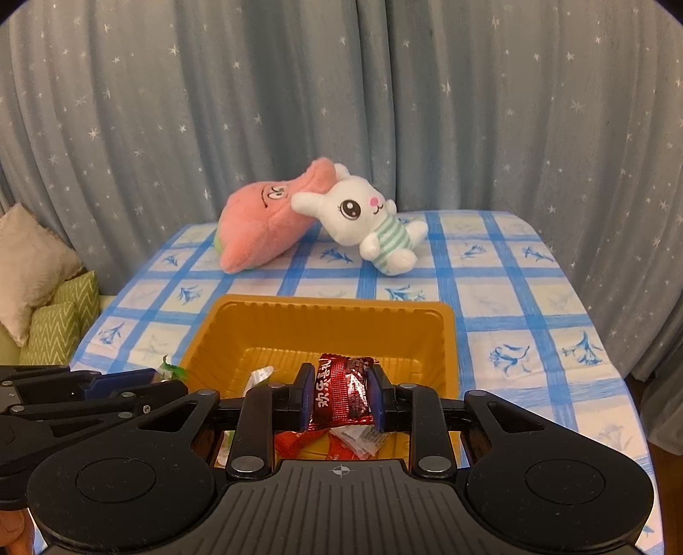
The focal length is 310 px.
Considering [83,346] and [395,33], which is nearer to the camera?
[83,346]

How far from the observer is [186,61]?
0.498 m

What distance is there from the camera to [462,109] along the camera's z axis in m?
0.511

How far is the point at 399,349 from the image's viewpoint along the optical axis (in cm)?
34.5

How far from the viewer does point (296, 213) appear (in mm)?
463

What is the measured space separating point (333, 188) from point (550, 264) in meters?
0.375

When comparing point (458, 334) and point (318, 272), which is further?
point (318, 272)

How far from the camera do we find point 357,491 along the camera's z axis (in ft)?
0.163

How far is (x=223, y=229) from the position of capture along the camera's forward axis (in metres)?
0.478

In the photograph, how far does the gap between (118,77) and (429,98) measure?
0.731 metres

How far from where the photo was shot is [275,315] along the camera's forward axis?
358mm

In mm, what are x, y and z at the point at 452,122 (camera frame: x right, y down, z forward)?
(207, -319, 502)

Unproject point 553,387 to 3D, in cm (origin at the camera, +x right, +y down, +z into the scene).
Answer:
(23.8, 10.3, 28.8)

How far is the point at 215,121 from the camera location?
1.957ft

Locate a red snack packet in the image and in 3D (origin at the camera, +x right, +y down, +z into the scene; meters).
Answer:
(342, 395), at (0.001, 0.041, 0.128)

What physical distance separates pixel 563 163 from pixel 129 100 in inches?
40.67

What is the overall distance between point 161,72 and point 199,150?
22.5 centimetres

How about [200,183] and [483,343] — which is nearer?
[483,343]
